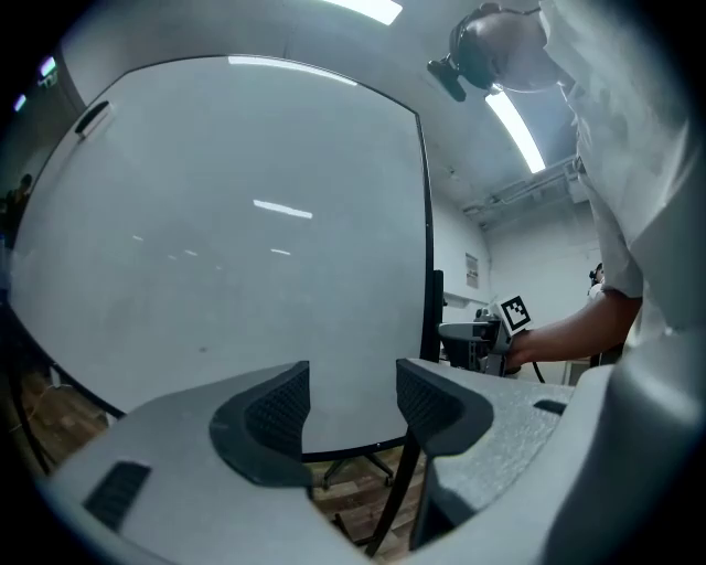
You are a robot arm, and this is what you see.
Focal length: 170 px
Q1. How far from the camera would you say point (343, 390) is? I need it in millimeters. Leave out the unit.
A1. 209

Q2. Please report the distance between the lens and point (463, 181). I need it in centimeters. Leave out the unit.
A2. 217.5

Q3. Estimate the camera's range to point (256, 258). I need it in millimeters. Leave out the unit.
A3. 190

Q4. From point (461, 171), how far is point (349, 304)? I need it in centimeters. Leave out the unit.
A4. 324.1

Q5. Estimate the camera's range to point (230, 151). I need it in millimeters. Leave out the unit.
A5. 183

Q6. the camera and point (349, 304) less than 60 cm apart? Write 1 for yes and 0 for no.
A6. 1

